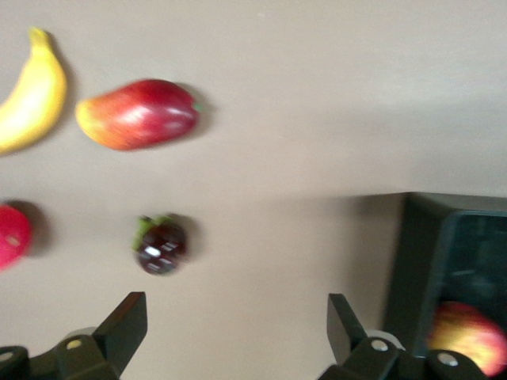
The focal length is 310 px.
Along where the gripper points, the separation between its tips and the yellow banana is 15.8cm.
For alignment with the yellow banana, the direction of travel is left.
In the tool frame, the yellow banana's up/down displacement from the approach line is 13.4cm up.
